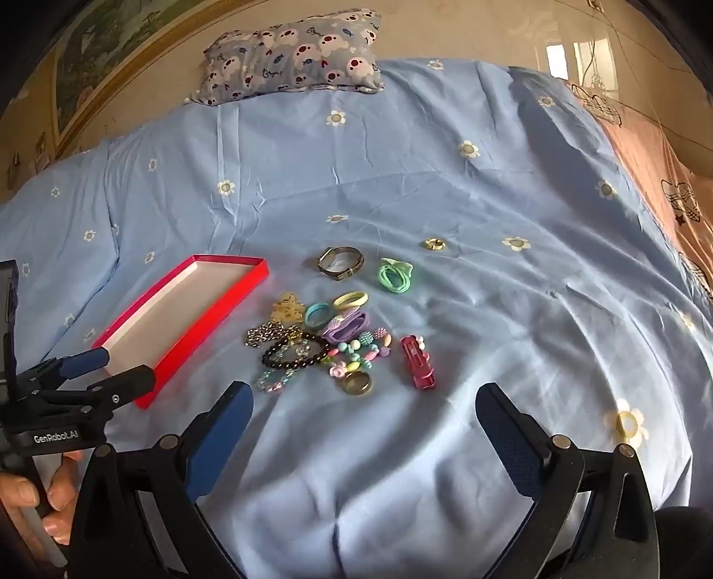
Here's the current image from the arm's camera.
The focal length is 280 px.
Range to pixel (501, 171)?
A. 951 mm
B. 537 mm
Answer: B
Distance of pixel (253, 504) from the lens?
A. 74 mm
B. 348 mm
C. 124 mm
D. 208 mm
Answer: C
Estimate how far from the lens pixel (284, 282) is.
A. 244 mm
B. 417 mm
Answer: B
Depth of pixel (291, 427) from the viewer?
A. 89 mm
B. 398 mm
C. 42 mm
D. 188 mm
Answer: D
